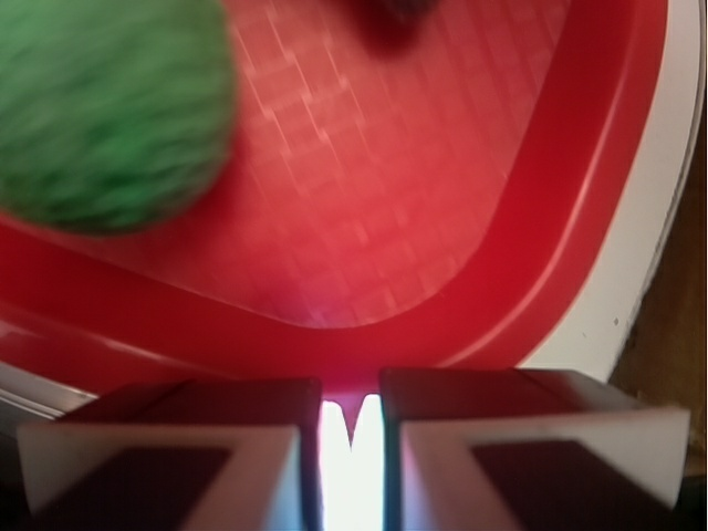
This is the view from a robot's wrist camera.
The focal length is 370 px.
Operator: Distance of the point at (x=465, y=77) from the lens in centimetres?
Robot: 8.4 cm
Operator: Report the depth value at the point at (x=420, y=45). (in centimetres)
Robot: 8.1 cm
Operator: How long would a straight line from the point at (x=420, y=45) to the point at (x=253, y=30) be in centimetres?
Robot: 3.7 cm
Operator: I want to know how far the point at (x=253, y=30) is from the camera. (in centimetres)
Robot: 7.5 cm
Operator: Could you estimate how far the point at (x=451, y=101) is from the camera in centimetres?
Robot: 8.5 cm
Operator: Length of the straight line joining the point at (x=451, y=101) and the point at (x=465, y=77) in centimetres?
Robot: 0.6 cm
